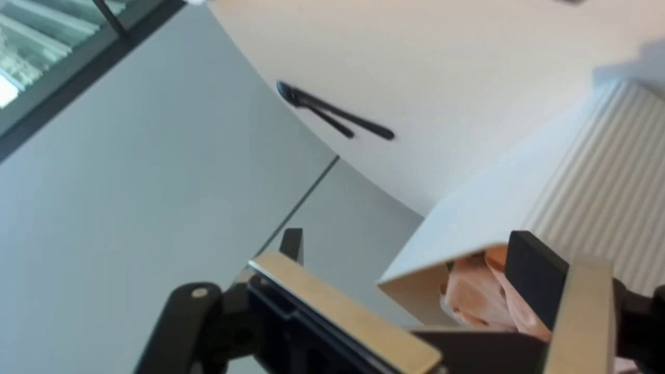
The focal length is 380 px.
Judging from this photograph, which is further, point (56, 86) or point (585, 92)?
point (56, 86)

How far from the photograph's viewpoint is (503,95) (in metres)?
0.365

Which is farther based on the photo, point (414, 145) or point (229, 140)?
point (229, 140)

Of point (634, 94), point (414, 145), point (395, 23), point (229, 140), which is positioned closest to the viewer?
point (634, 94)

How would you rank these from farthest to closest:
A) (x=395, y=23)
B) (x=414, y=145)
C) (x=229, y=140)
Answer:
(x=229, y=140) → (x=414, y=145) → (x=395, y=23)

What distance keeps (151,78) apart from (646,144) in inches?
54.44

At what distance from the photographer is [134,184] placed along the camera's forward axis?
111.6cm

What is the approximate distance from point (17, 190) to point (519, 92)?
139.2cm

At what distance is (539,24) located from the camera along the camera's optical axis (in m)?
0.289

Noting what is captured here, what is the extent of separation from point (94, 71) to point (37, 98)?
0.706 ft

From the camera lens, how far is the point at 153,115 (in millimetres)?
1224

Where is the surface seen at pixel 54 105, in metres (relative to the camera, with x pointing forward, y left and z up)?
(1.315, 0.967, 0.287)

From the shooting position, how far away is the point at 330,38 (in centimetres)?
46.7

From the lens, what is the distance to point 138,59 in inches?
53.18

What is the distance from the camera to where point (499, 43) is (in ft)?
1.063

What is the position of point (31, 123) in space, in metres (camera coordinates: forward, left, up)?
(1.289, 1.023, 0.220)

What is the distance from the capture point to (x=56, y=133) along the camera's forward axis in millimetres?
1243

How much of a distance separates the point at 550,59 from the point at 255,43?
0.438 m

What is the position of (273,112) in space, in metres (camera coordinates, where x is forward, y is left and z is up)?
(1.162, 0.188, 0.232)

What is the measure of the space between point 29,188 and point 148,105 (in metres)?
0.426

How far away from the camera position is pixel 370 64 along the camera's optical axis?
0.457m

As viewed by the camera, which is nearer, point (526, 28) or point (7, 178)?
point (526, 28)

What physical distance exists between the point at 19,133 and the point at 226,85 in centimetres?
72.0
